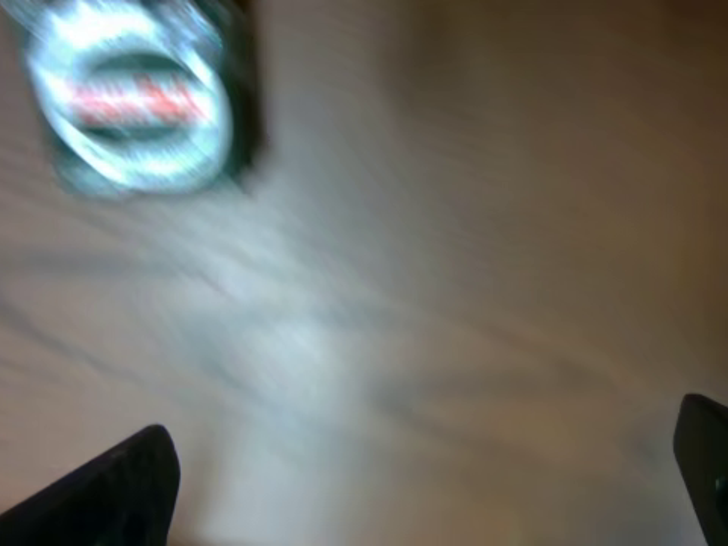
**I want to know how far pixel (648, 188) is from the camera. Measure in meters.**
approx. 0.195m

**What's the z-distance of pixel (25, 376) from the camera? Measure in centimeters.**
approx. 24.9cm

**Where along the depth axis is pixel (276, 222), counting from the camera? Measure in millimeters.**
approx. 208mm

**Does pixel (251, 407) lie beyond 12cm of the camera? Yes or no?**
yes

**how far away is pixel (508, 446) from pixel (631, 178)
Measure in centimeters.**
approx. 15.3cm

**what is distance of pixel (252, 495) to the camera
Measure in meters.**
approx. 0.283m

